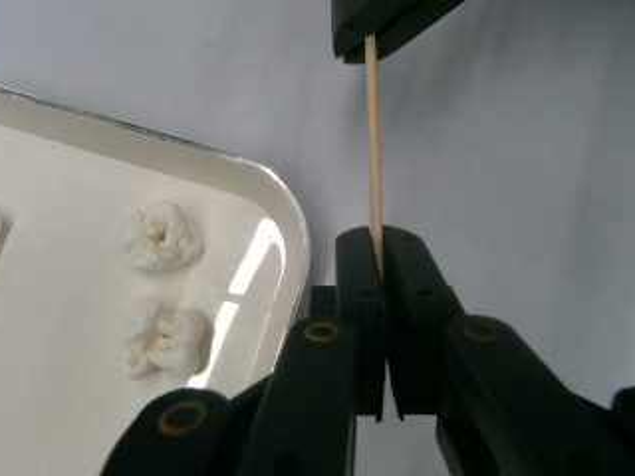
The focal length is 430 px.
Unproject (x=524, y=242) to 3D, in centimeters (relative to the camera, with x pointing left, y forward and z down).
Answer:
(-6.9, 14.2, 0.2)

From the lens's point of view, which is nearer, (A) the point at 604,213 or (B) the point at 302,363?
(B) the point at 302,363

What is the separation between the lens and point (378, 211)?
10.4cm

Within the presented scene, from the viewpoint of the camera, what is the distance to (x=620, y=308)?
13.7 centimetres

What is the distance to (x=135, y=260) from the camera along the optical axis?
13.6cm

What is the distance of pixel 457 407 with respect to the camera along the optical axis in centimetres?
6.8

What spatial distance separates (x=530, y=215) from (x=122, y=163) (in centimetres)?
14.1

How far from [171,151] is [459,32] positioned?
11.1cm

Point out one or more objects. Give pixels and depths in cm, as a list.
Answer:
- tray [251,268]: 14.2 cm

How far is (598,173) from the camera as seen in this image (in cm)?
14.5

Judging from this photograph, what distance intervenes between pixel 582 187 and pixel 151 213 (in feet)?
0.470

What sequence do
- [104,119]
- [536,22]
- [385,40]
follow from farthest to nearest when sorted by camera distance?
[536,22]
[104,119]
[385,40]

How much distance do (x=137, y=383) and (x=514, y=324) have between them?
0.123 m

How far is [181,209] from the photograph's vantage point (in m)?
0.142

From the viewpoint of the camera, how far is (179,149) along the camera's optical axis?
0.136 meters

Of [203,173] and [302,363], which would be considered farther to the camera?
[203,173]

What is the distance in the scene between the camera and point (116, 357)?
0.139 meters

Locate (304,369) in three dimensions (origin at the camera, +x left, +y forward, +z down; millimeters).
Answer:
(2, 62, 19)
